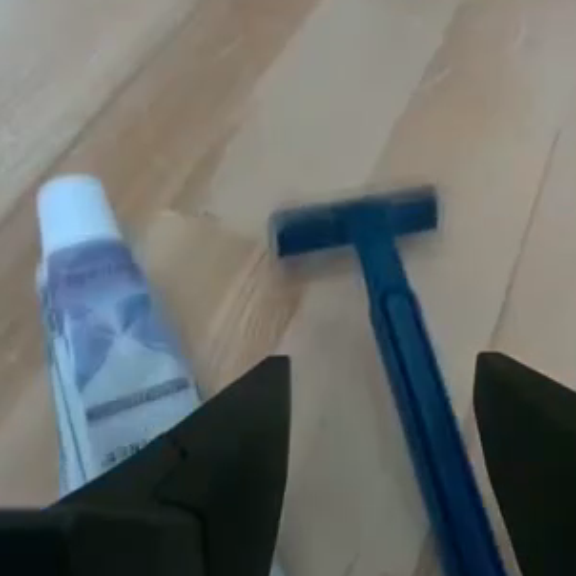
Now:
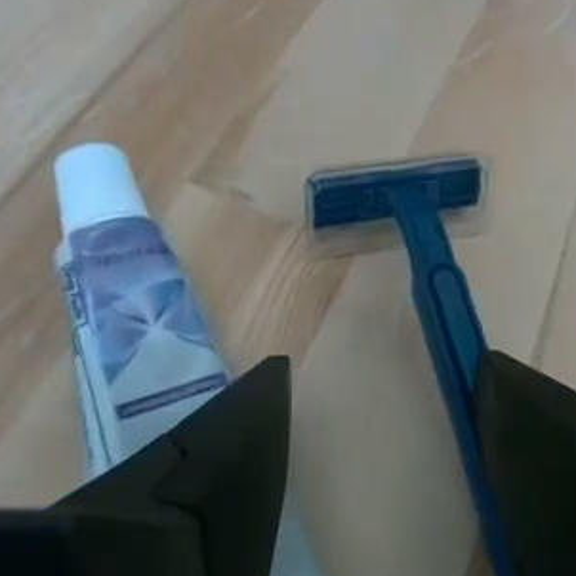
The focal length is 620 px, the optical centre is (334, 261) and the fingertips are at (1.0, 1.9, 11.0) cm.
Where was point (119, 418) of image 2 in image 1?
[88, 421]
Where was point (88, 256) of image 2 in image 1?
[64, 275]
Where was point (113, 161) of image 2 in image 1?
[89, 191]
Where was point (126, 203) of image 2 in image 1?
[100, 228]
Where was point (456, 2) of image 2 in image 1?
[418, 32]
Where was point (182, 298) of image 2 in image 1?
[147, 310]
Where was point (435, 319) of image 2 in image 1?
[388, 339]
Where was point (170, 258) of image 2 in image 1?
[138, 275]
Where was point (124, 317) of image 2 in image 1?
[93, 329]
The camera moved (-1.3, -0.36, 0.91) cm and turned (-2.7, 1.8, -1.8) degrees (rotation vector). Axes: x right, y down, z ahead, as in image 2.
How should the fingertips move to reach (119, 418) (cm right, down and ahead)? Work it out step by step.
Same point in image 1: (88, 421)
Lens distortion: small
Corrected for the turn = (88, 421) rotated by (2.7, -1.8, 1.8) degrees = (63, 384)
Parallax in x = 63 − 119 = -56 px
Pixels from centre = 63 − 334 = -271 px
Depth = (focal length × move right − pixels from centre × move ahead) / parallax = (620 × (-1.3) − (-271) × 0.91) / (-56) = (-806 − (-246.61)) / (-56) = -559.39 / (-56) = 10.0 cm
Right of the camera = (x − centre x) × depth / focal length = (119 − 334) × 10.0 / 620 = -3.5 cm
Down from the camera = (y − centre y) × depth / focal length = (418 − 261) × 10.0 / 620 = 2.5 cm
From the fingertips = (right, down, depth) − fingertips = (-3.5, 2.5, 10.0) − (1.0, 1.9, 11.0) = (-4.5, 0.6, -1.0) cm
Would the fingertips close on that exact spot? maybe
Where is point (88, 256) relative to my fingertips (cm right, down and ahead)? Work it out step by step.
Same point in image 1: (64, 275)
Lens distortion: small
Corrected for the turn = (64, 275) rotated by (2.7, -1.8, 1.8) degrees = (41, 237)
Parallax in x = 41 − 88 = -47 px
Pixels from centre = 41 − 334 = -293 px
Depth = (focal length × move right − pixels from centre × move ahead) / parallax = (620 × (-1.3) − (-293) × 0.91) / (-47) = (-806 − (-266.63)) / (-47) = -539.37 / (-47) = 11.5 cm
Right of the camera = (x − centre x) × depth / focal length = (88 − 334) × 11.5 / 620 = -4.6 cm
Down from the camera = (y − centre y) × depth / focal length = (256 − 261) × 11.5 / 620 = -0.1 cm
From the fingertips = (right, down, depth) − fingertips = (-4.6, -0.1, 11.5) − (1.0, 1.9, 11.0) = (-5.6, -2.0, 0.5) cm
Would the fingertips close on that exact spot? no
